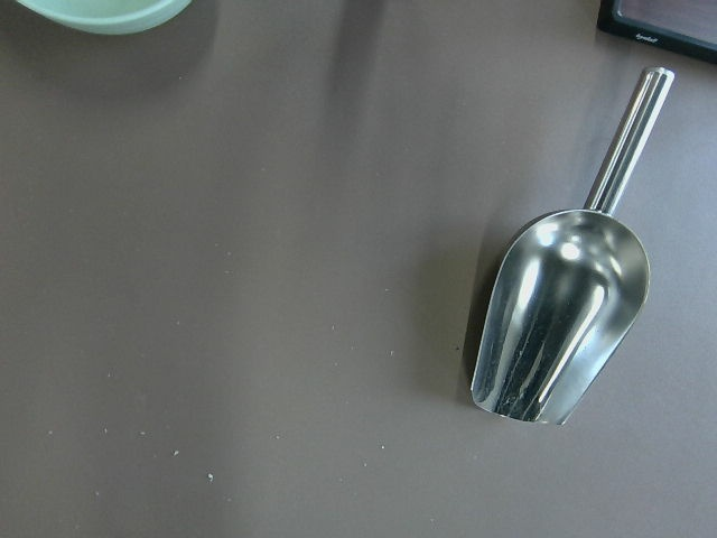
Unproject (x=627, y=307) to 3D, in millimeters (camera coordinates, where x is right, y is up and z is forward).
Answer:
(171, -26, 330)

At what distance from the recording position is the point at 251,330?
1.106 feet

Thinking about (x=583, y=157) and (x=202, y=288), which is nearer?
(x=202, y=288)

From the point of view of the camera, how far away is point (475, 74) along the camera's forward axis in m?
0.355

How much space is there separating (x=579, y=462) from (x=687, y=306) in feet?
0.453

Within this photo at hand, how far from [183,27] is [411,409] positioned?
0.955 ft

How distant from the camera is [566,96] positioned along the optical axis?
0.364 meters

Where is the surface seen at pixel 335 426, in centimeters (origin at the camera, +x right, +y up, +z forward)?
(-1.6, -10.6, 34.5)

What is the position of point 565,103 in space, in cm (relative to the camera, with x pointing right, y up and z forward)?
(14.4, 11.5, 36.4)

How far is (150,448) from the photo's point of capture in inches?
12.98

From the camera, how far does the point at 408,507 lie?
352 millimetres

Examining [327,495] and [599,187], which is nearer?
[599,187]

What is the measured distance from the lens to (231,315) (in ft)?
1.101

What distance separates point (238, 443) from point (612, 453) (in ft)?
0.863

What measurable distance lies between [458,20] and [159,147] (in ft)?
0.711

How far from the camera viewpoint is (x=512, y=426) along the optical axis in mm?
361

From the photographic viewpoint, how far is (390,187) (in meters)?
0.348

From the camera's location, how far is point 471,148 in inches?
13.99

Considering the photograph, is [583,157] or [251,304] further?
[583,157]

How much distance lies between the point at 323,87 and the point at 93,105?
145 millimetres

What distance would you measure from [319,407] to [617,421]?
0.214m
